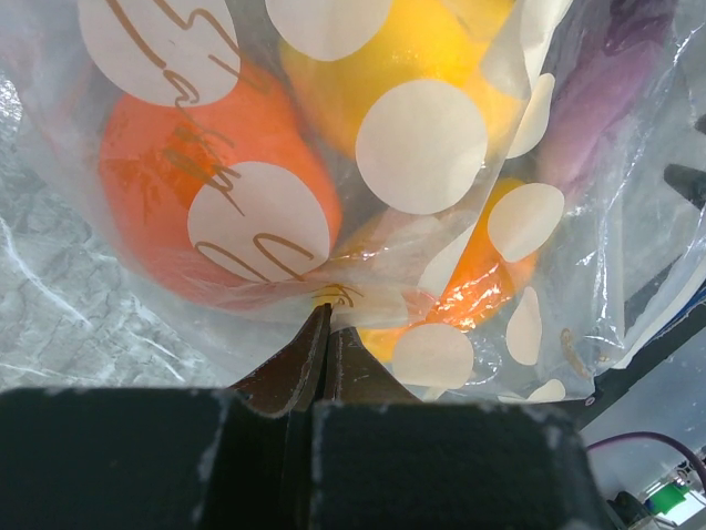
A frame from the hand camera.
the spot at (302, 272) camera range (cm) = 14
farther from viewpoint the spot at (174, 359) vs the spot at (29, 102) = spot at (174, 359)
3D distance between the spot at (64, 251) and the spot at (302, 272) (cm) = 10
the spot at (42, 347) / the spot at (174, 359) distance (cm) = 6
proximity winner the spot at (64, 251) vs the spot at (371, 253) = spot at (371, 253)
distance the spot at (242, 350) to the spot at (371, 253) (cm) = 10
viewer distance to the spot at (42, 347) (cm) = 19
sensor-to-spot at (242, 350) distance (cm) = 21
